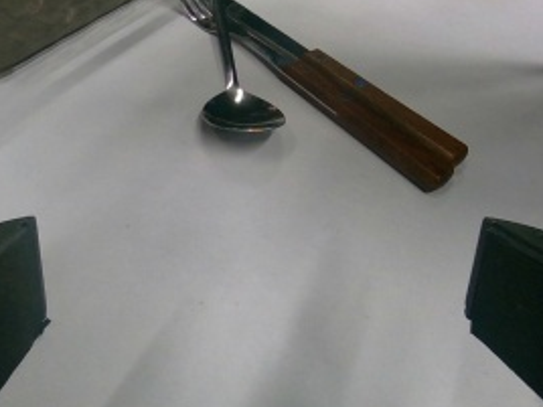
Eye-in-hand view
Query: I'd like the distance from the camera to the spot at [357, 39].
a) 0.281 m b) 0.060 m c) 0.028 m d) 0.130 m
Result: a) 0.281 m
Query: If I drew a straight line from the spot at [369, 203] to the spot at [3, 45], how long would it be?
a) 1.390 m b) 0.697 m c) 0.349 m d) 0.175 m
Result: d) 0.175 m
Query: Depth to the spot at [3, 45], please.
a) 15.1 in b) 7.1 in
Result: b) 7.1 in
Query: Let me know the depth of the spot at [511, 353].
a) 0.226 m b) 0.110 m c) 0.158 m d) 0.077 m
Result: d) 0.077 m
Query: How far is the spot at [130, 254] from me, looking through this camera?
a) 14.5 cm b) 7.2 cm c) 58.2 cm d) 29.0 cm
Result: a) 14.5 cm
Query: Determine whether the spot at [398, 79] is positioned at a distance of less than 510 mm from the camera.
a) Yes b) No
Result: a) Yes
